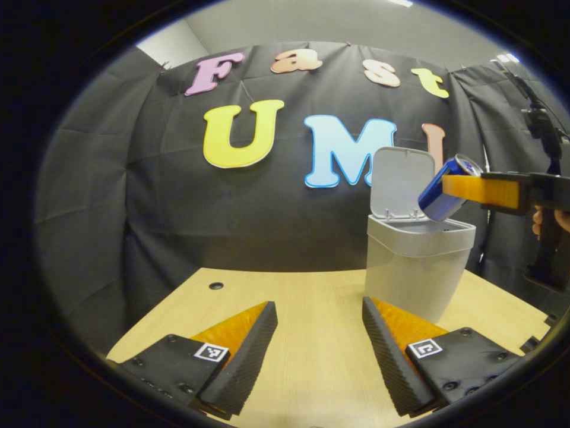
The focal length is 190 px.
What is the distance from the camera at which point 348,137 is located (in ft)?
2.21

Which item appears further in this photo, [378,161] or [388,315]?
[378,161]

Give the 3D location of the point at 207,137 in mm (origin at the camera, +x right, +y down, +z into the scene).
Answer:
(-350, -377, 722)

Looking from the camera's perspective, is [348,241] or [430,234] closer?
[430,234]

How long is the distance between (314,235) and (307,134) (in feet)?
1.51

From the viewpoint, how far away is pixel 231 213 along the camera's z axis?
0.76 metres

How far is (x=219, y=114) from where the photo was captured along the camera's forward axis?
70.6cm

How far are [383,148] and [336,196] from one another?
30.7 cm

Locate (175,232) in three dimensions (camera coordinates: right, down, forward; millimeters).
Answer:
(-527, 94, 796)

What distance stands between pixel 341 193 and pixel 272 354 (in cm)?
64.8

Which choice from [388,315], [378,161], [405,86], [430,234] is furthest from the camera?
[405,86]

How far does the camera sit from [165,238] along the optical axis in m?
0.81

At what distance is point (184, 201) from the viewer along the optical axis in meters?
0.77

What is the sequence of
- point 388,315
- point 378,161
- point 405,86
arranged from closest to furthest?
point 388,315 < point 378,161 < point 405,86

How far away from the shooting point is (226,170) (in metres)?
0.74

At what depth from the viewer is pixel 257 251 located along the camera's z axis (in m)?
0.77

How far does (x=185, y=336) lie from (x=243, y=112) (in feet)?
3.02

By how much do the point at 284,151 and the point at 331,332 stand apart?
70.5 cm

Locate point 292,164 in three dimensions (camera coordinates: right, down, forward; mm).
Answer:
(25, -215, 711)

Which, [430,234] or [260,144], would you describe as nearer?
[430,234]

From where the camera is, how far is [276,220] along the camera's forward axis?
0.74 meters

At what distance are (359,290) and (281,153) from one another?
0.65 m

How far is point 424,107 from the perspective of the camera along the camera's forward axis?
2.008ft
